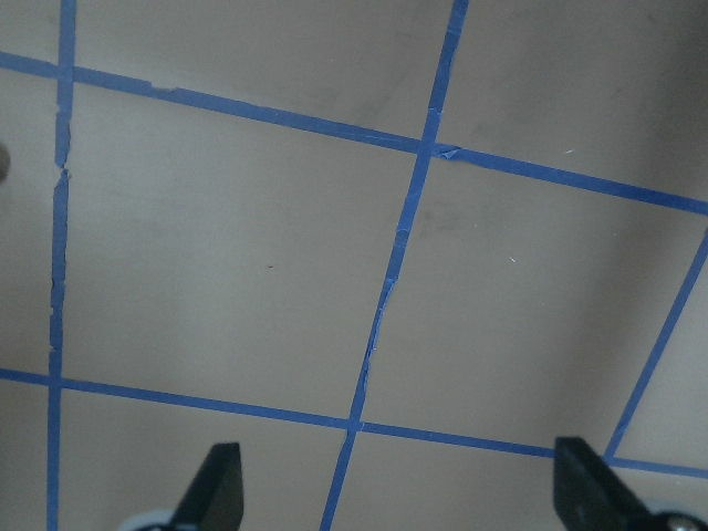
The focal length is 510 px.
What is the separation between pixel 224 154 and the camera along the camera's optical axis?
1.160 ft

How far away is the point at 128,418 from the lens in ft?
1.387

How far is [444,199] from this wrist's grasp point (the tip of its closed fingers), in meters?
0.244

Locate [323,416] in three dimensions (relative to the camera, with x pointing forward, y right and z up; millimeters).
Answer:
(432, -27, -125)

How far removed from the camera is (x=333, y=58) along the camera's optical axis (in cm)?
33.6

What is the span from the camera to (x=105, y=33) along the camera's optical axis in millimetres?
324

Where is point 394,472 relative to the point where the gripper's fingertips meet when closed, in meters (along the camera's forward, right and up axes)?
(0.297, 0.022, -0.125)

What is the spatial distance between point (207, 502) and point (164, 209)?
11.28 inches

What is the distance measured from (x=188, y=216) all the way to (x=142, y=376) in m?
0.141

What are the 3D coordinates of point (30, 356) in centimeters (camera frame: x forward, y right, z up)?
(39.8, -25.3, -7.0)

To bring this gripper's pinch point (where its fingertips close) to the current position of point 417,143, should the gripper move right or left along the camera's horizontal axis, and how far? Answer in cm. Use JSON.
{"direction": "right", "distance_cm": 3.1}

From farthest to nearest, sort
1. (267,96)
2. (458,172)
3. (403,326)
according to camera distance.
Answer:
(403,326), (458,172), (267,96)

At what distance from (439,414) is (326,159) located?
23.4 centimetres

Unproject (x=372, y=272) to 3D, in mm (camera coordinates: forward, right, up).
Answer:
(390, 13, -4)

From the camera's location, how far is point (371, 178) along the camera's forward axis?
365 mm

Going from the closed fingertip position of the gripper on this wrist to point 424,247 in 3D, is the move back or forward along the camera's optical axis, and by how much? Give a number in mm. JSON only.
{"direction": "forward", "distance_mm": 225}

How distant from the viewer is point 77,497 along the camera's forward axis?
1.470ft

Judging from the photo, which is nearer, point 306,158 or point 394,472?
point 306,158

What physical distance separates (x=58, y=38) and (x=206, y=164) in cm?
11.7

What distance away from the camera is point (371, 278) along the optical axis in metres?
0.392

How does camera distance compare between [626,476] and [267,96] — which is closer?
[267,96]

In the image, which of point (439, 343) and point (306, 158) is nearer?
point (306, 158)

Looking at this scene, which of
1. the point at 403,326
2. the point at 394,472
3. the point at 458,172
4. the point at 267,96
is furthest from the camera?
the point at 394,472

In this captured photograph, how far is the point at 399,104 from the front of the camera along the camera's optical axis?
13.74 inches

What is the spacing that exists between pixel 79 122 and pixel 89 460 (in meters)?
0.281

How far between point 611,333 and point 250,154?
31.8 cm

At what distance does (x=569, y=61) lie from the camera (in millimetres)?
345
